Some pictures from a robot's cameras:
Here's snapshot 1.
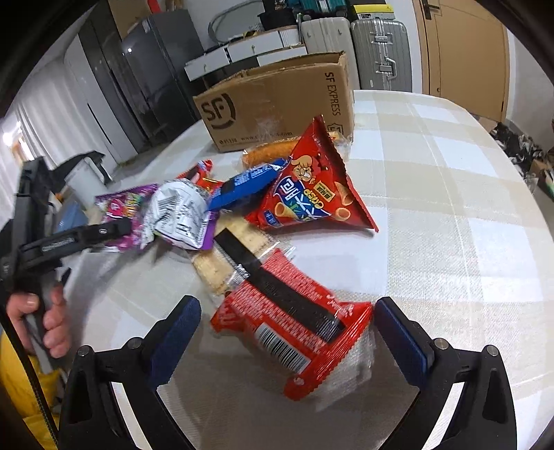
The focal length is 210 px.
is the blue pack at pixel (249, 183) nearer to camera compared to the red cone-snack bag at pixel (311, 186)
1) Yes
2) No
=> 2
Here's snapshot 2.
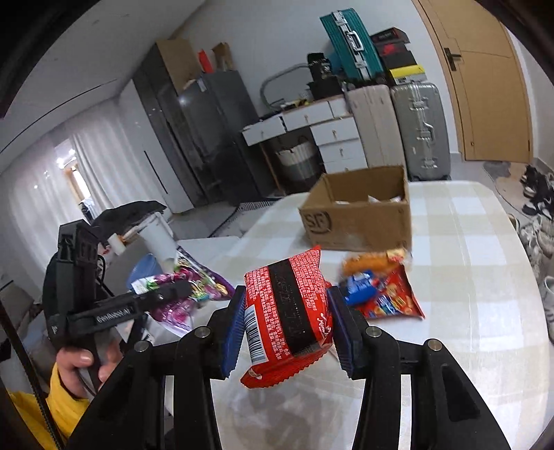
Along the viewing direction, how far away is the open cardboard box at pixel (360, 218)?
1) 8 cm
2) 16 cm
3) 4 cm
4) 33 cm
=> 4
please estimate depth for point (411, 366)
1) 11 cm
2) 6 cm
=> 2
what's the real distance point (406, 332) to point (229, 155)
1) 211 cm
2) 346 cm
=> 1
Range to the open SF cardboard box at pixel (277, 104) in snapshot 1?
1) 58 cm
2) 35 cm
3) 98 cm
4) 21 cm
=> 4
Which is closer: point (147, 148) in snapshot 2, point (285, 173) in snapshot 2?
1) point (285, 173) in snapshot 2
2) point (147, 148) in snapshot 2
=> 1
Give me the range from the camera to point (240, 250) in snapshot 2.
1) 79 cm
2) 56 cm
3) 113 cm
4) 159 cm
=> 2
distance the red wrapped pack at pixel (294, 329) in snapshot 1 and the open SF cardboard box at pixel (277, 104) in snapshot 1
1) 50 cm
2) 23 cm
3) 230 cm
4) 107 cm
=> 2
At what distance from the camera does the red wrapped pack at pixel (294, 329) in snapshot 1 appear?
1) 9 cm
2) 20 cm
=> 1
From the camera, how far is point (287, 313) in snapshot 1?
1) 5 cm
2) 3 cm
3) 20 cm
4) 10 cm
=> 4
